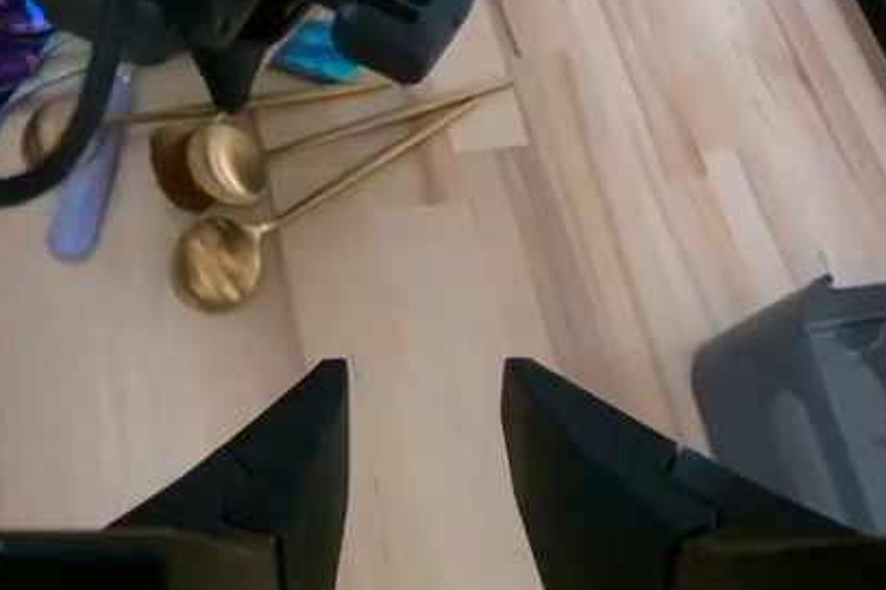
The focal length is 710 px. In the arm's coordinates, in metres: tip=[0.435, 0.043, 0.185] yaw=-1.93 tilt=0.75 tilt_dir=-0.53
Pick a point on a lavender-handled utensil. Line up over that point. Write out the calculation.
Lavender-handled utensil: pixel (81, 207)
Going straight down, the gripper lands at: (322, 484)
Error right in the image ≈ -0.108 m
Error up in the image ≈ 0.111 m
Image right, in the arm's axes = (cos(yaw), sin(yaw)) = (cos(-1.93), sin(-1.93)) = (-0.352, -0.936)
Image up, in the arm's axes = (-sin(yaw), cos(yaw)) = (0.936, -0.352)
Move = error right × image right + error up × image up = -0.108 × (-0.352, -0.936) + 0.111 × (0.936, -0.352) = (0.142, 0.062) m
New position = tip + move = (0.435, 0.043) + (0.142, 0.062) = (0.577, 0.105) m
Length of the move = √(0.142² + 0.062²) = 0.155 m
Lined up to begin with (within 0.02 m)? 0.155 ≥ 0.02, so no
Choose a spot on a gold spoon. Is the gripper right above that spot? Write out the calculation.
Gold spoon: pixel (216, 260)
Going straight down, the gripper lands at: (322, 484)
Error right in the image ≈ -0.049 m
Error up in the image ≈ 0.091 m
Image right, in the arm's axes = (cos(yaw), sin(yaw)) = (cos(-1.93), sin(-1.93)) = (-0.352, -0.936)
Image up, in the arm's axes = (-sin(yaw), cos(yaw)) = (0.936, -0.352)
Move = error right × image right + error up × image up = -0.049 × (-0.352, -0.936) + 0.091 × (0.936, -0.352) = (0.102, 0.014) m
New position = tip + move = (0.435, 0.043) + (0.102, 0.014) = (0.537, 0.057) m
Length of the move = √(0.102² + 0.014²) = 0.103 m
Lined up (within 0.02 m)? 0.103 ≥ 0.02, so no
